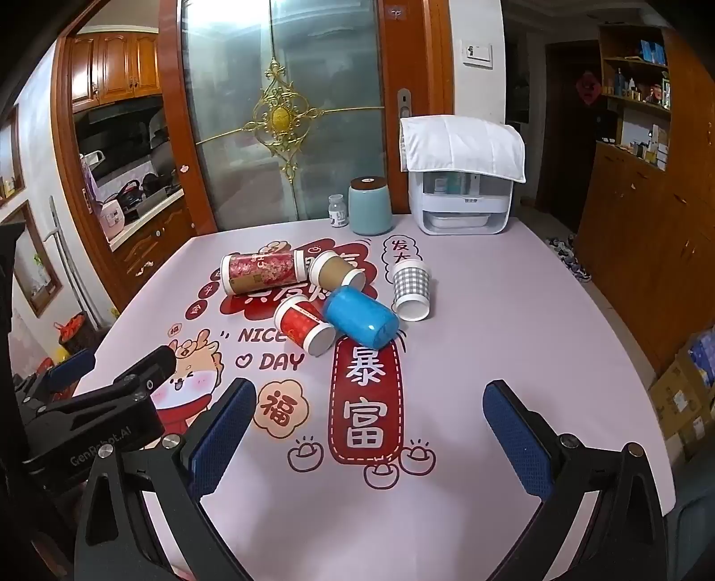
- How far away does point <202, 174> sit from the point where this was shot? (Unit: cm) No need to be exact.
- Roughly 71 cm from the viewpoint.
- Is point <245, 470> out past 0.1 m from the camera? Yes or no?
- yes
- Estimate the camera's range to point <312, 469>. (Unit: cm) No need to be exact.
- 27 cm.
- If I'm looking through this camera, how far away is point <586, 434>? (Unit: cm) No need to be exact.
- Roughly 26 cm from the viewpoint.
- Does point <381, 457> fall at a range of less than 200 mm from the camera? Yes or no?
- no
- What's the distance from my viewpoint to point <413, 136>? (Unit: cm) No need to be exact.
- Close to 51 cm.
